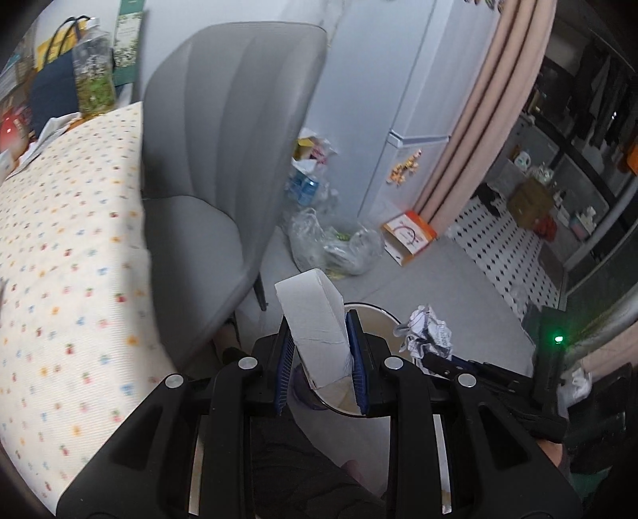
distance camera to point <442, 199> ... 114.6 centimeters
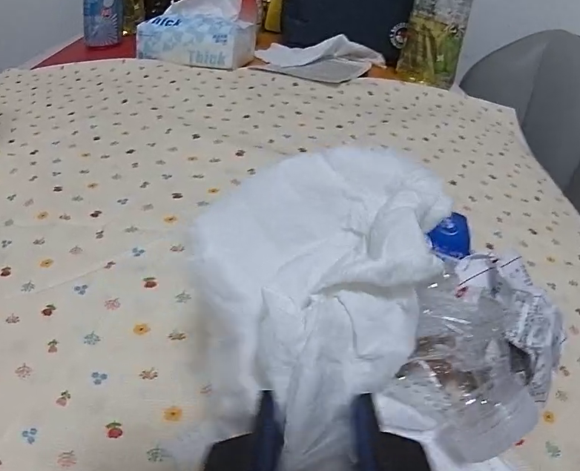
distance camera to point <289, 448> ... 10.7 centimeters
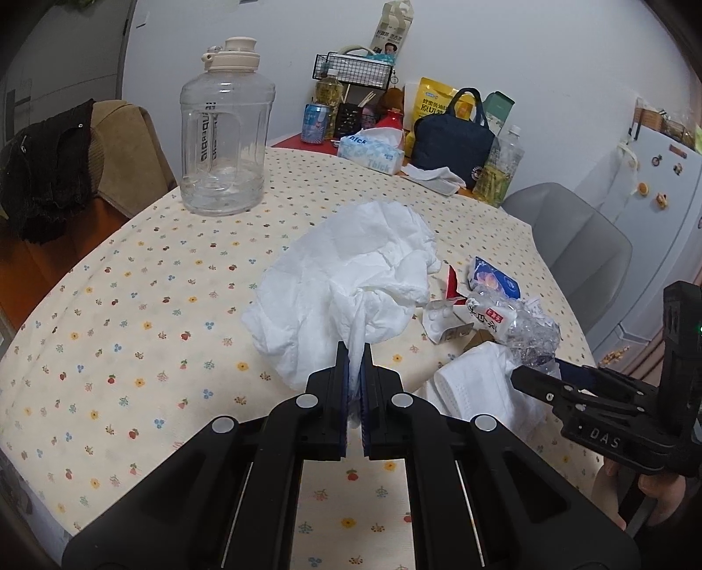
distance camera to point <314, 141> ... 66.1 centimeters
